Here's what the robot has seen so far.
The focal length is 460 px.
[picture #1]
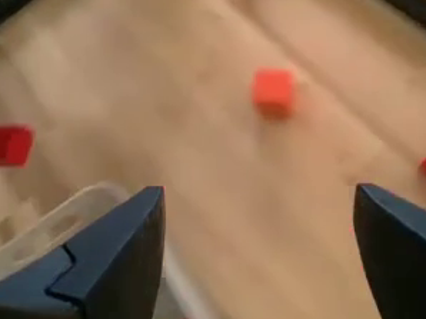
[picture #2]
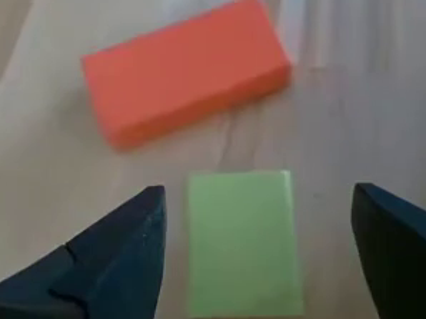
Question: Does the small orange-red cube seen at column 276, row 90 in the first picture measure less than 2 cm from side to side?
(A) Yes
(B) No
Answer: (B)

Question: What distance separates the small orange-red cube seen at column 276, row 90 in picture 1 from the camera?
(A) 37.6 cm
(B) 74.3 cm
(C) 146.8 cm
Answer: (A)

